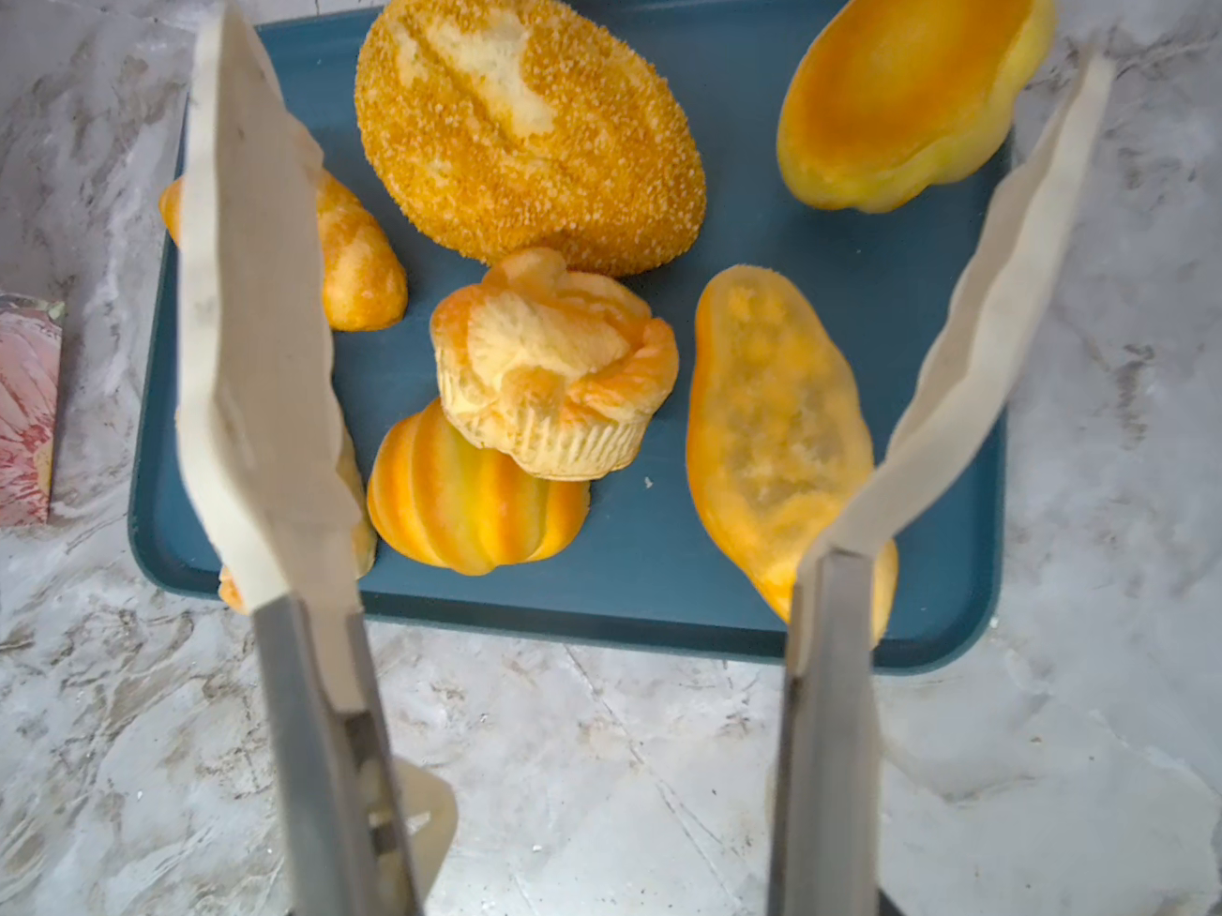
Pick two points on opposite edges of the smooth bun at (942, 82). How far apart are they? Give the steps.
Actual size ≈ 6.8 cm
Edge pixels: (827, 25), (1012, 117)
Size in pixels = sqrt((1012 - 827)^2 + (117 - 25)^2) = 207 px
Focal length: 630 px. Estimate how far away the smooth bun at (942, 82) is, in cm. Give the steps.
Distance from the camera = focal length * actual size / size in pixels = 630 * 6.8 / 207 = 20.7 cm
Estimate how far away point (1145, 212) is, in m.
0.236
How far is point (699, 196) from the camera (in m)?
0.247
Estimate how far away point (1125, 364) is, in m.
0.232
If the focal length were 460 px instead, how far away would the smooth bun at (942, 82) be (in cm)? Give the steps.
Distance from the camera = focal length * actual size / size in pixels = 460 * 6.8 / 207 = 15.1 cm
